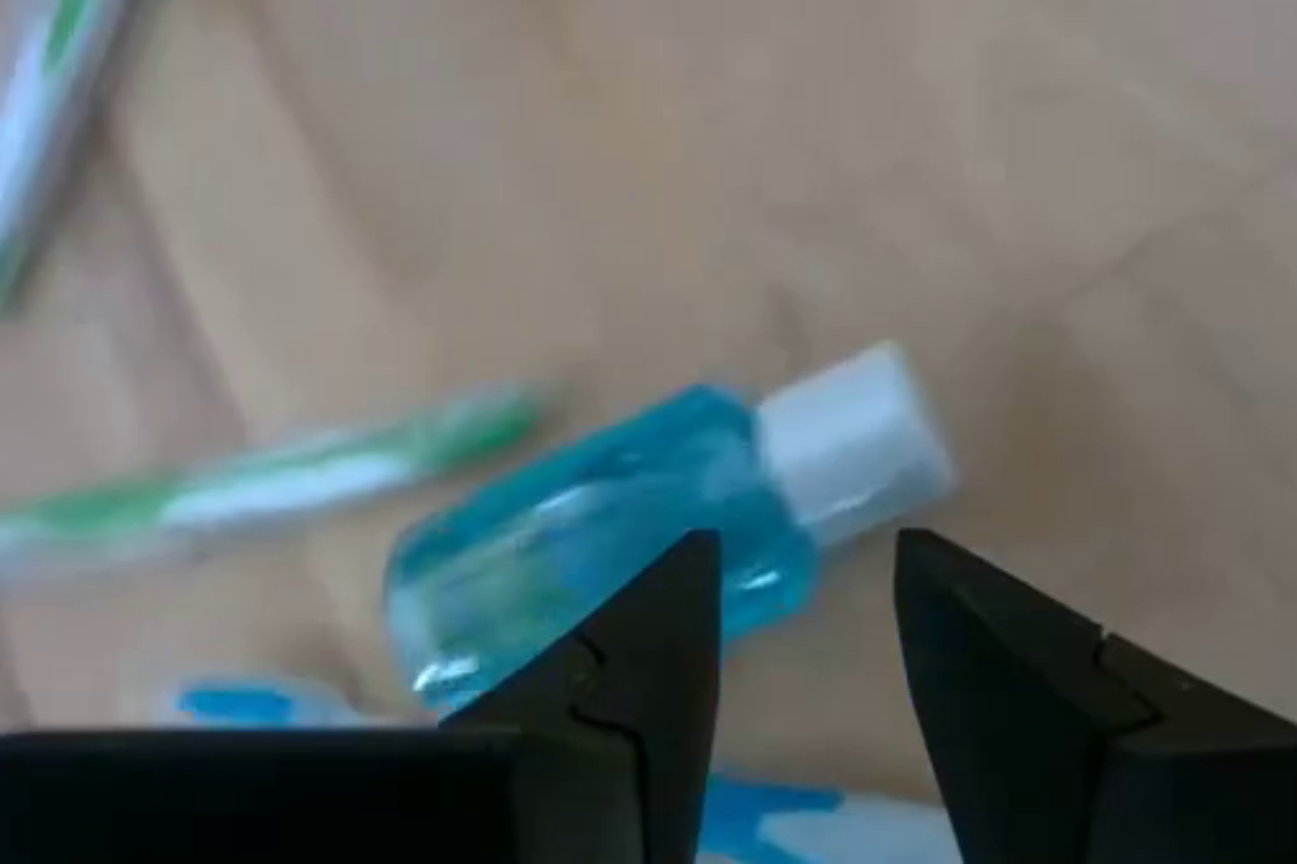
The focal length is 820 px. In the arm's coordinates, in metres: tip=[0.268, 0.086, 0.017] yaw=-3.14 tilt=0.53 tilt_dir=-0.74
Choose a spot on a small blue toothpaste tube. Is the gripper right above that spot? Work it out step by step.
Small blue toothpaste tube: pixel (610, 541)
Going straight down, the gripper lands at: (820, 551)
Gap right in the picture: about -0.029 m
Gap up in the picture: about 0.001 m
Picture right, in the arm's axes = (cos(yaw), sin(yaw)) = (cos(-3.14), sin(-3.14)) = (-1.000, -0.002)
Picture up, in the arm's axes = (-sin(yaw), cos(yaw)) = (0.002, -1.000)
Move = gap right * picture right + gap up * picture up = -0.029 * (-1.000, -0.002) + 0.001 * (0.002, -1.000) = (0.029, -0.001) m
New position = tip + move = (0.268, 0.086) + (0.029, -0.001) = (0.297, 0.085) m
Distance to move = sqrt(0.029^2 + (-0.001)^2) = 0.029 m
Lined up (within 0.02 m)? 0.029 >= 0.02, so no
